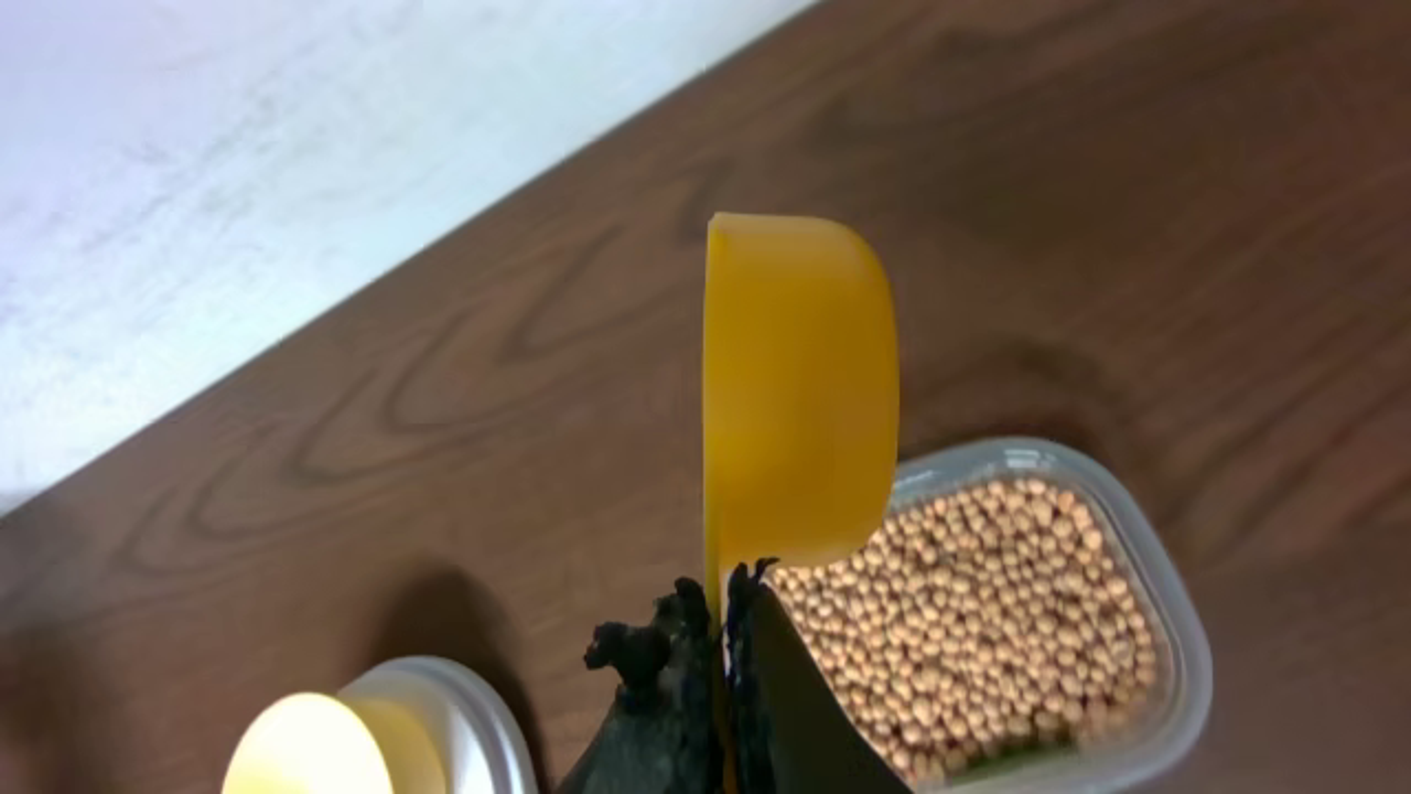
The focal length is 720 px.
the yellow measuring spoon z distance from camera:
95 millimetres
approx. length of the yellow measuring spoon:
53 millimetres
